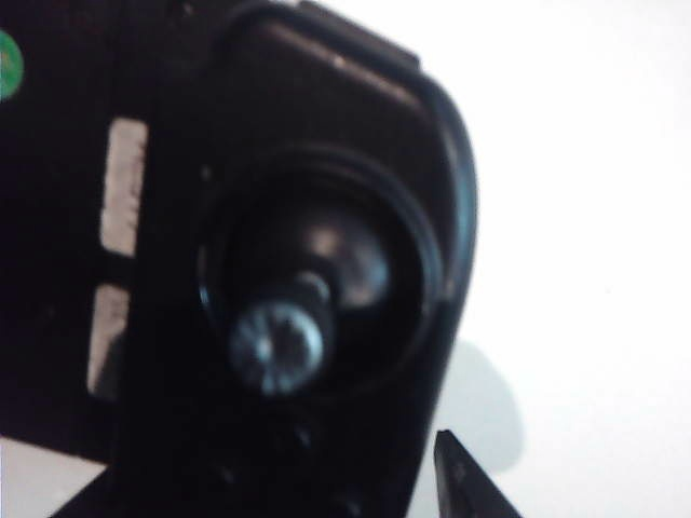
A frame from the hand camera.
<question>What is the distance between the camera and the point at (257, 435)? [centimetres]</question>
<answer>6.8 centimetres</answer>
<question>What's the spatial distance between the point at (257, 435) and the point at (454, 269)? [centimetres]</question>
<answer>3.5 centimetres</answer>
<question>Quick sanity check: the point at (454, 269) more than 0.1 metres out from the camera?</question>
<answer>no</answer>
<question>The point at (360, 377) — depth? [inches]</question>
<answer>2.6 inches</answer>
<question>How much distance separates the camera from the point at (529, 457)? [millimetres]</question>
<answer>128 millimetres</answer>
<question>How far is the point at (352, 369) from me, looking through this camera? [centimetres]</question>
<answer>6.5 centimetres</answer>
